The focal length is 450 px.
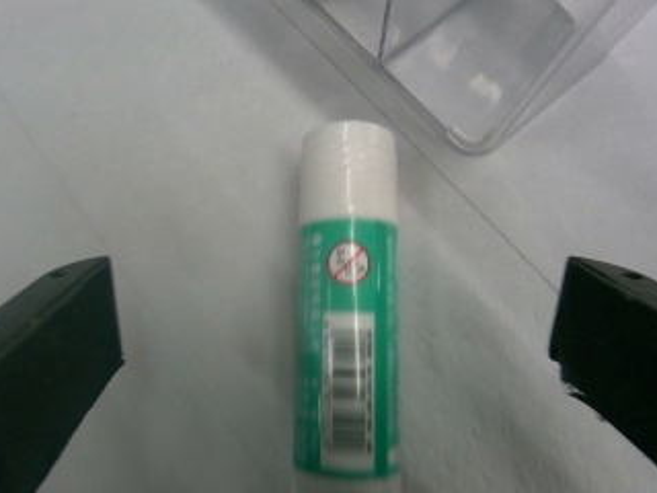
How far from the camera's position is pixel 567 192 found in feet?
0.44

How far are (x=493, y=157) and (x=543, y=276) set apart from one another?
1.47 inches

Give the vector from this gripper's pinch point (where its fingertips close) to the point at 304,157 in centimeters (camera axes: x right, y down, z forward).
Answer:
(-0.6, -3.0, 0.8)

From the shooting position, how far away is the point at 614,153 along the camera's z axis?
0.451ft

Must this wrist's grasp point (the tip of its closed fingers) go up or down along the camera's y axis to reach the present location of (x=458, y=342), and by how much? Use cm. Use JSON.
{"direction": "down", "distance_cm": 2.0}

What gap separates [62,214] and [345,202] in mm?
92

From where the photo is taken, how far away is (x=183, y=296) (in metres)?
0.13

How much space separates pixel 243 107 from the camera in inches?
5.60

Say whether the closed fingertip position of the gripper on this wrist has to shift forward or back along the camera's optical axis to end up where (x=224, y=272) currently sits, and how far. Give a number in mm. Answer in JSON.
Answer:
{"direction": "forward", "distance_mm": 18}

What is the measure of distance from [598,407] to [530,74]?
0.10m

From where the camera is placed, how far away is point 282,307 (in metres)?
0.13

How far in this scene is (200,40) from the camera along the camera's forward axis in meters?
0.15

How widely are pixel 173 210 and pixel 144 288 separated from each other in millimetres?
25

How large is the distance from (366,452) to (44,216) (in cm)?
11.8

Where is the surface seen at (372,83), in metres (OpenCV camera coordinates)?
(0.014, -0.052, 0.143)

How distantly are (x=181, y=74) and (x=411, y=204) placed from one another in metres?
0.09

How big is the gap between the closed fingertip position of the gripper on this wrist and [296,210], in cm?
2.9

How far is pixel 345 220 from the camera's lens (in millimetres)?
106

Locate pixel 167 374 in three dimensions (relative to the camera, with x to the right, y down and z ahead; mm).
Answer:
(-46, 37, 124)

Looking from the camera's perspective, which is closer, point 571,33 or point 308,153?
point 308,153

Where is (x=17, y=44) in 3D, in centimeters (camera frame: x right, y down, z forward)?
(-11.0, -7.2, 14.9)

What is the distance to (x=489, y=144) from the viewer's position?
0.14 m

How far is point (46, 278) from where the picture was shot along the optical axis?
77 mm

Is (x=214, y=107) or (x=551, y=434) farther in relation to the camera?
(x=214, y=107)

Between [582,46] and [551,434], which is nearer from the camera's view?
[551,434]
